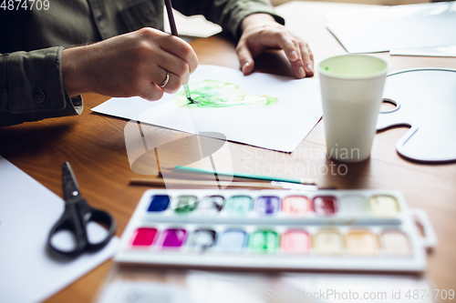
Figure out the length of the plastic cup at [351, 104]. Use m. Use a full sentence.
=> At full length, the plastic cup at [351, 104] measures close to 0.089 metres.
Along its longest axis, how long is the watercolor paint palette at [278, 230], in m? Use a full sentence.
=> In real life, the watercolor paint palette at [278, 230] is about 0.226 metres long.
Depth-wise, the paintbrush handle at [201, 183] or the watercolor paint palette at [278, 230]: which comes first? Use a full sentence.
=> From the camera's viewpoint, the closer of the paintbrush handle at [201, 183] and the watercolor paint palette at [278, 230] is the watercolor paint palette.
